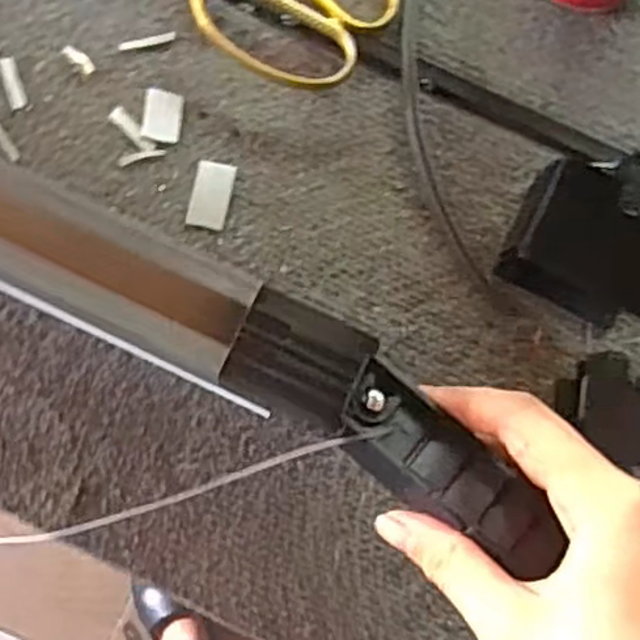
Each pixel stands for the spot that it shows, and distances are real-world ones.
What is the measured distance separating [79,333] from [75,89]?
0.11 metres

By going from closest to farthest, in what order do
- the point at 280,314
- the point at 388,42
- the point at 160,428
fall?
1. the point at 280,314
2. the point at 160,428
3. the point at 388,42

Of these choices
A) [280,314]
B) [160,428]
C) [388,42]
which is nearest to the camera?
[280,314]

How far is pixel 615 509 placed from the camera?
261 millimetres

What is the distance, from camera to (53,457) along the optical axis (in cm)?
34.9

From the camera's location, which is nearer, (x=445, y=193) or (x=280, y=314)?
(x=280, y=314)

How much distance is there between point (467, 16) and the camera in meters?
0.41

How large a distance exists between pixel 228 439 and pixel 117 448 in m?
0.05

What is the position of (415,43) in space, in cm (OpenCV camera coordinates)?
(4.2, -12.7, 39.3)

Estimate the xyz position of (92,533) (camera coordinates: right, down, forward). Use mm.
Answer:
(-97, 91, 348)

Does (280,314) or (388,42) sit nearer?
(280,314)

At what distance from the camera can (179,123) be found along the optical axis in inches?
14.90

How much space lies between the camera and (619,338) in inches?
15.51

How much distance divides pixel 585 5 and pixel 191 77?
0.19 m

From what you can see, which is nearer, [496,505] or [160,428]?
[496,505]

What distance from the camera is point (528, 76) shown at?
40.4 cm

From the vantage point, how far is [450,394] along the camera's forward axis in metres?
0.30

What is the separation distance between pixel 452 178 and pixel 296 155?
0.07 m

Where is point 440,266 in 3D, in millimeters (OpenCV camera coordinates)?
(53, -24, 388)

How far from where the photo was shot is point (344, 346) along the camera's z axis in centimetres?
28.7

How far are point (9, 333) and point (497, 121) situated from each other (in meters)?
0.24

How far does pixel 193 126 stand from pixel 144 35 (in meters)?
0.05

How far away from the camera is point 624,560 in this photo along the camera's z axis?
10.10 inches
